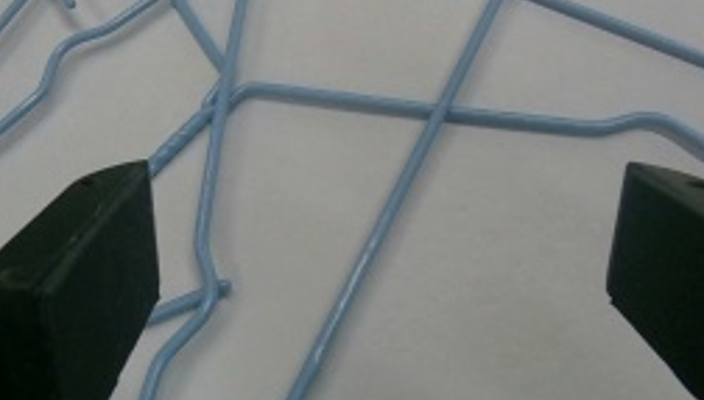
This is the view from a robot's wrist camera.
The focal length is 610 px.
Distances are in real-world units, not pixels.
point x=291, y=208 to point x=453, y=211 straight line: 5.3 cm
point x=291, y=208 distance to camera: 20.4 cm
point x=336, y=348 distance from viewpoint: 18.0 cm
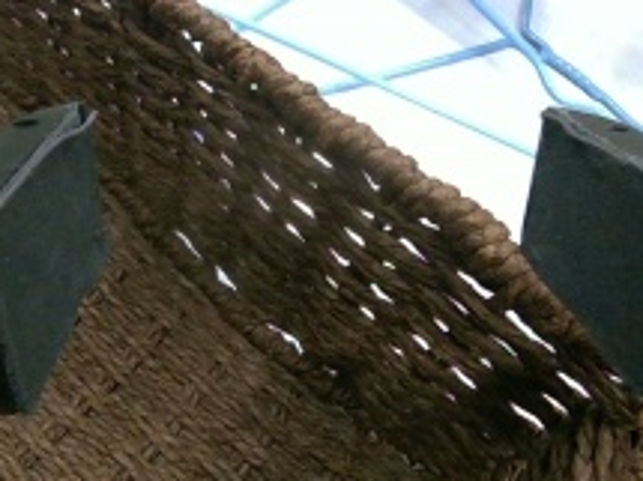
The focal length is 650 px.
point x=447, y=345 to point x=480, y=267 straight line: 3.4 cm
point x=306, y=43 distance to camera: 31.7 cm
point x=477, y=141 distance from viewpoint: 30.9 cm
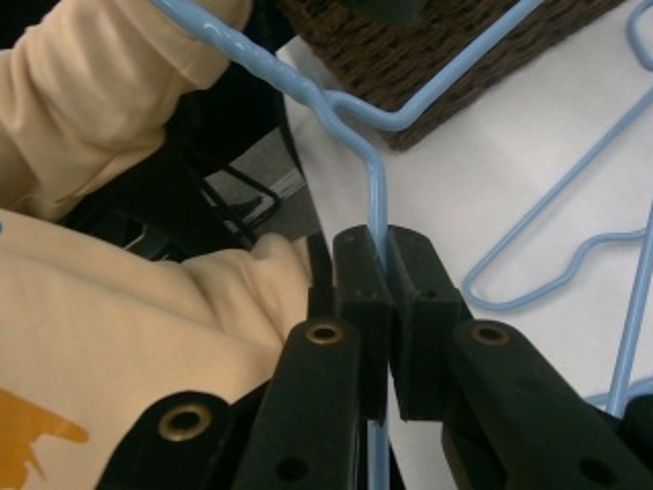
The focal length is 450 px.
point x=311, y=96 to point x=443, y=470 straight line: 20.0 cm
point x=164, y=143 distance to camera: 42.8 cm
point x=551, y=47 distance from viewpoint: 30.2 cm
